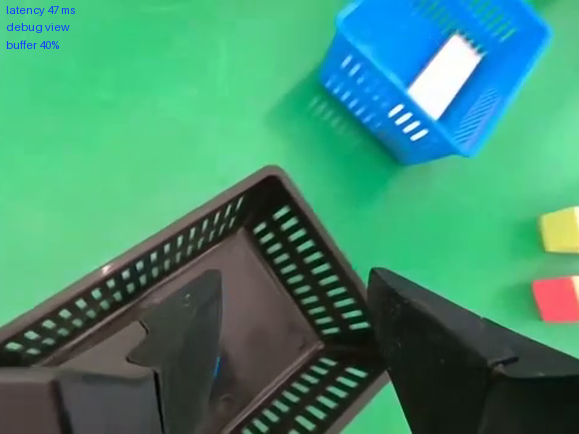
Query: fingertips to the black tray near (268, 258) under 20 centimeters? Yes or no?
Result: Yes.
